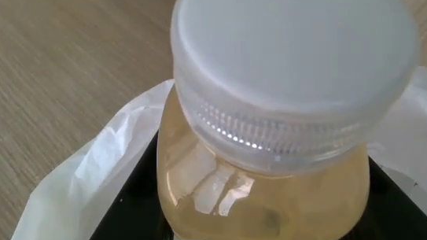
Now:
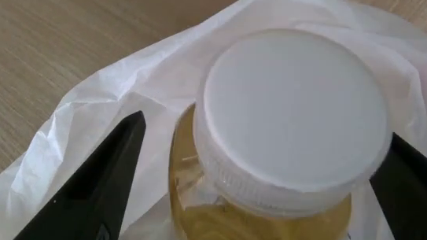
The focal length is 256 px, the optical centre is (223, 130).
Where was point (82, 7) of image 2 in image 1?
[128, 14]
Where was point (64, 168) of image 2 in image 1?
[122, 161]
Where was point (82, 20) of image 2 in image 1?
[127, 26]
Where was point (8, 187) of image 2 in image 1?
[71, 173]
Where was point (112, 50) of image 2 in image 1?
[153, 57]
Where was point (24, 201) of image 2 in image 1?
[83, 187]
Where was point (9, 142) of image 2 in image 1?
[57, 132]
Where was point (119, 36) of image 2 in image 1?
[160, 45]
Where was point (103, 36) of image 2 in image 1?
[145, 43]
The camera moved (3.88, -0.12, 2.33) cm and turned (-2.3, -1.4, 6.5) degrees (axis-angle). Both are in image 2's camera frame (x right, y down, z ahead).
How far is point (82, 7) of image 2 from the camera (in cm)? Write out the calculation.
In image 1: (128, 14)
Lens distortion: small
Without the rotation = (128, 14) rotated by (2.3, 1.4, -6.5) degrees = (120, 14)
Shift in x = 120 - 82 = 38 px
Pixels from centre = 120 - 223 = -103 px
Depth = (focal length · move right - pixels from centre · move ahead) / shift = (256 · 3.88 - (-103) · 2.33) / 38 = (993.28 - (-239.99)) / 38 = 1233.27 / 38 = 32.5 cm
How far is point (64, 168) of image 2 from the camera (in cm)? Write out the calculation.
In image 1: (122, 161)
Lens distortion: small
Without the rotation = (122, 161) rotated by (2.3, 1.4, -6.5) degrees = (133, 161)
Shift in x = 133 - 64 = 69 px
Pixels from centre = 133 - 223 = -90 px
Depth = (focal length · move right - pixels from centre · move ahead) / shift = (256 · 3.88 - (-90) · 2.33) / 69 = (993.28 - (-209.7)) / 69 = 1202.98 / 69 = 17.4 cm
